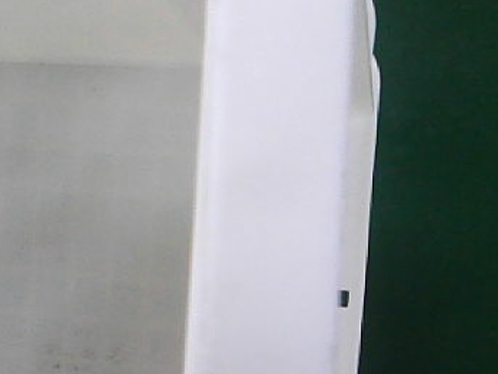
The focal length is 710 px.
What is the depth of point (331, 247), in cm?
8.6
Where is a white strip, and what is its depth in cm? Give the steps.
Location: (261, 334)
Endpoints: (190, 287), (336, 295)
Size in the image = √((336 − 190)² + (295 − 287)²) = 146 px
True size ≈ 1.8 cm
Distance = focal length × true size / size in the image = 710 × 1.8 / 146 = 8.8 cm
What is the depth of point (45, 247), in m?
0.33
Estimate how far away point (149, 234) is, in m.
0.32
